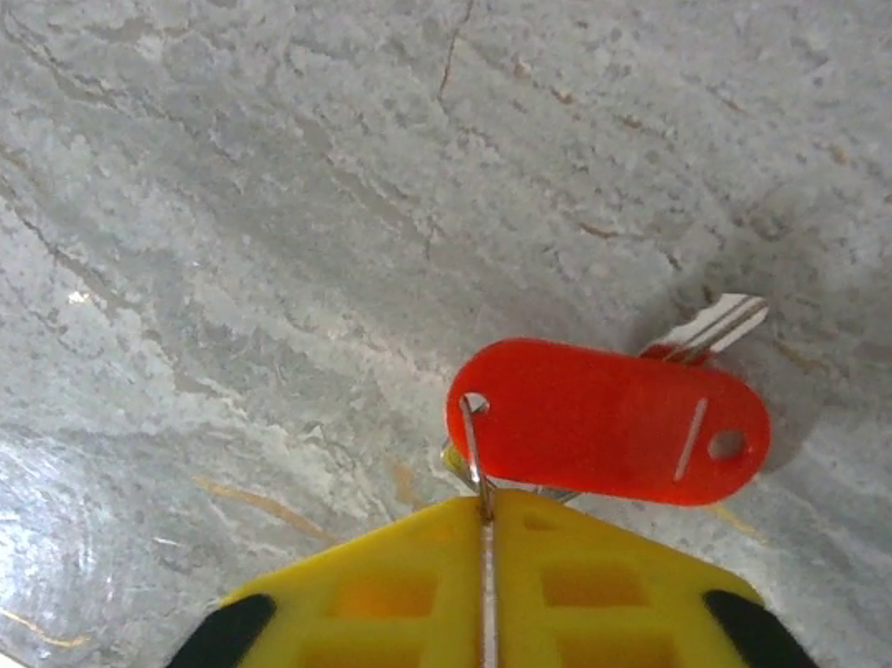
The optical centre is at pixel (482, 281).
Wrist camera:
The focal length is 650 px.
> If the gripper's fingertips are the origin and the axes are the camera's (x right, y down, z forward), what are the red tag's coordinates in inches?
(0.7, -0.6, -0.1)
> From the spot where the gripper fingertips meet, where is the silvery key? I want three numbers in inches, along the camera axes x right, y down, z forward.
(1.4, -1.1, 0.1)
